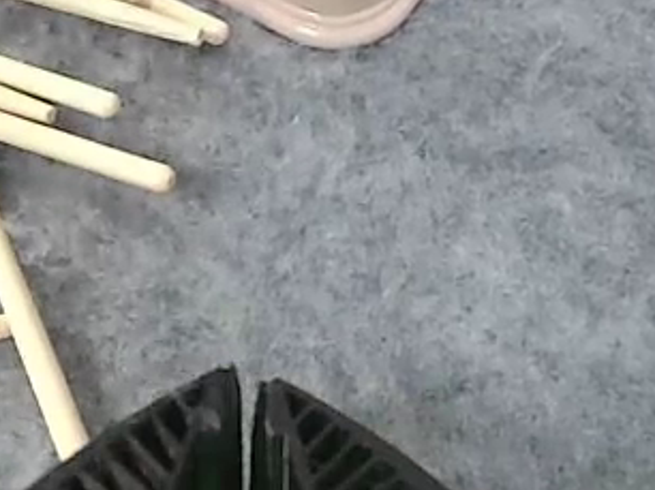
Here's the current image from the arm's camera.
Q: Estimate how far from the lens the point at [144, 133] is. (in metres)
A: 0.197 metres
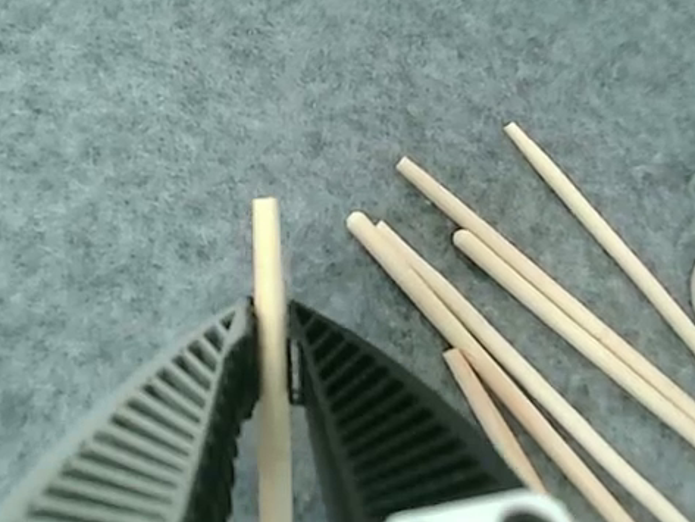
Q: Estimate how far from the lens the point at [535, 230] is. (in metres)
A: 0.198 metres
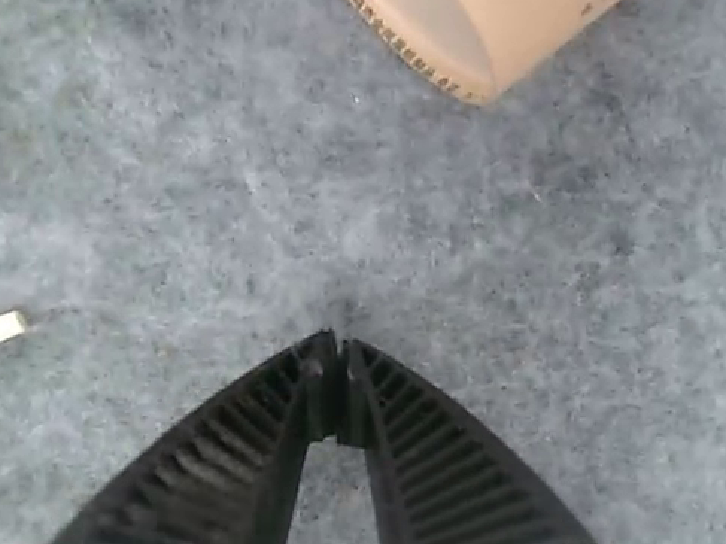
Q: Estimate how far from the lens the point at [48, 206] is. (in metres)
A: 0.130 metres
